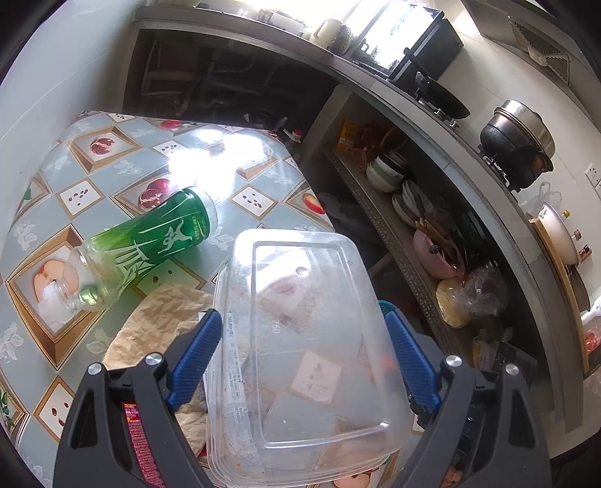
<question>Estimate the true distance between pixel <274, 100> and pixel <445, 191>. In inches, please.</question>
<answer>43.6 inches</answer>
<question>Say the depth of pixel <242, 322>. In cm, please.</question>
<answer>12.5 centimeters</answer>
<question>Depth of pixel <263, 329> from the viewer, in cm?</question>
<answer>12.6 centimeters</answer>
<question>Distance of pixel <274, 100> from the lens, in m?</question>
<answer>1.196 meters</answer>
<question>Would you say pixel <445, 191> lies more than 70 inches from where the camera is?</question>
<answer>no</answer>
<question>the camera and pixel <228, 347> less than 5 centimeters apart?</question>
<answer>no</answer>
